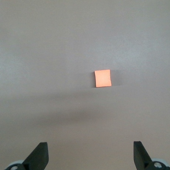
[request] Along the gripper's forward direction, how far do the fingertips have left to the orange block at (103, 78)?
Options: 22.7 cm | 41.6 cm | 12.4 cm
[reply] 41.6 cm
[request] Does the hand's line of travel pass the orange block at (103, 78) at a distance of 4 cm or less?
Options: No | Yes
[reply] No
